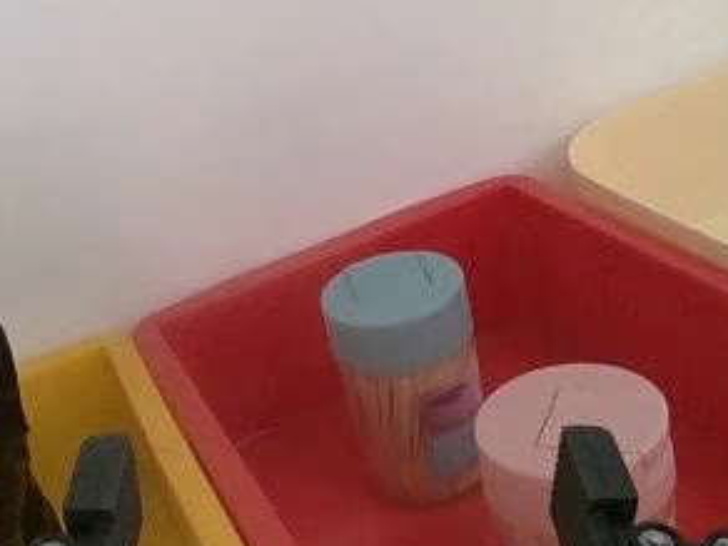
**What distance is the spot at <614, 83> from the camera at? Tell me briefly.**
Maybe 47.6 centimetres.

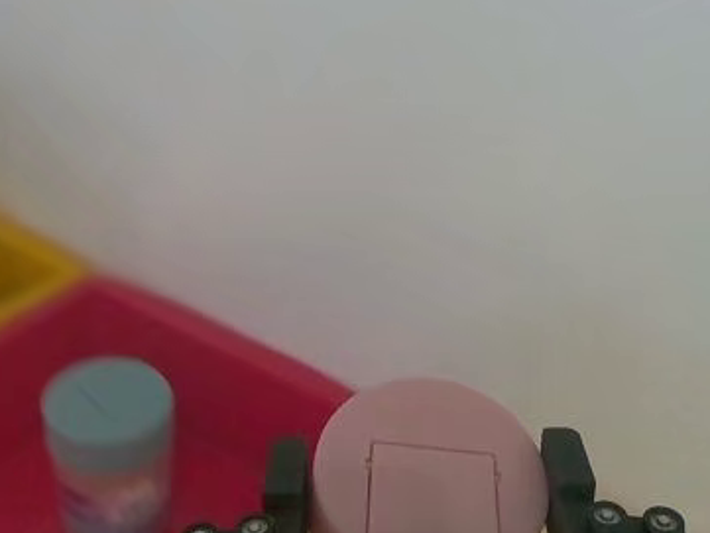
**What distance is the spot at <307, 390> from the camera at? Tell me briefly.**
Maybe 35.0 centimetres.

